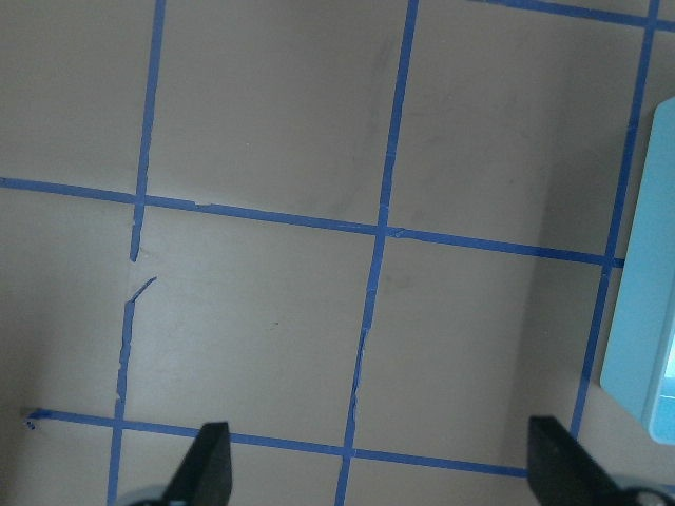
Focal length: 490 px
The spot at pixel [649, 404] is 9.5 cm above the table.
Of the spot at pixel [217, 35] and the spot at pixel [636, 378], the spot at pixel [217, 35] is lower.
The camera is 50.2 cm above the table.
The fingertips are 34.9 cm off the table.
